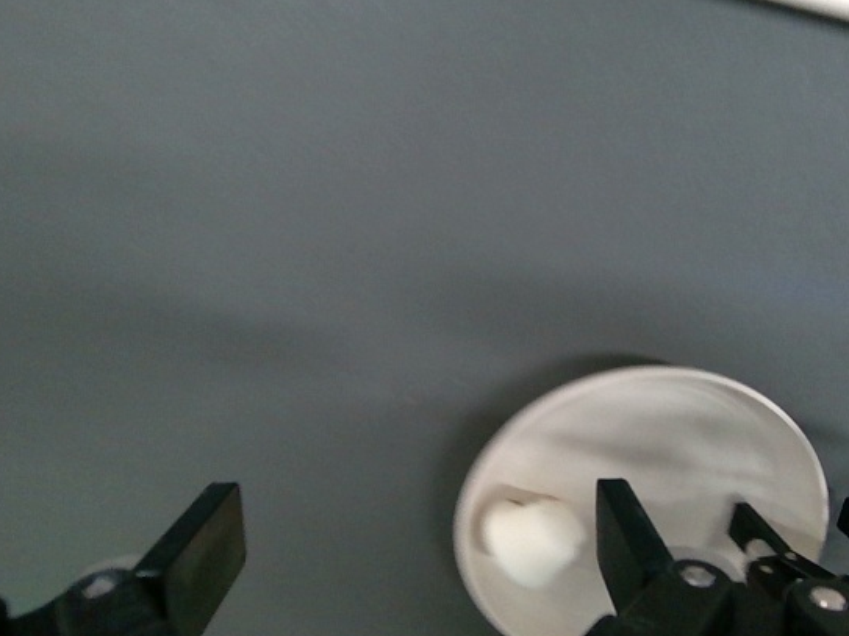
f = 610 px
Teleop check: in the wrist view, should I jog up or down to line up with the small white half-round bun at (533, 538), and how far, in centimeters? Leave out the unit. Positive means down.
9.4

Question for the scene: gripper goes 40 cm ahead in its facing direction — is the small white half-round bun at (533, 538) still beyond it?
nope

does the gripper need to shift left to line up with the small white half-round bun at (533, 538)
nope

